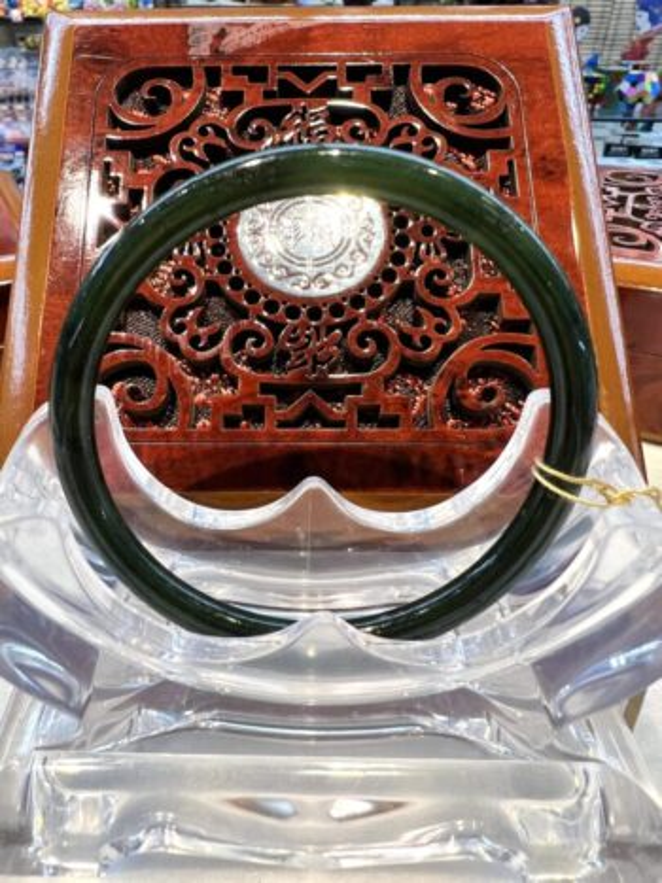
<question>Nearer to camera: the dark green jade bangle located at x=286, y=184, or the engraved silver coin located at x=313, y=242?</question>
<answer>The dark green jade bangle.</answer>
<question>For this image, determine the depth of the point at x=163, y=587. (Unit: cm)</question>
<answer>The camera is 18.8cm from the point at x=163, y=587.</answer>
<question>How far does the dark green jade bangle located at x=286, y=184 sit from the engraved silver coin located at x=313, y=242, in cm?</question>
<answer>About 7.1cm, straight-line.</answer>
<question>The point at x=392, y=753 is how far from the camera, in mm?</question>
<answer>Its depth is about 185mm.</answer>
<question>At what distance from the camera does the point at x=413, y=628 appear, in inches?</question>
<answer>Estimated at 7.4in.</answer>
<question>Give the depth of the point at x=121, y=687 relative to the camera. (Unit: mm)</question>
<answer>Approximately 191mm.</answer>
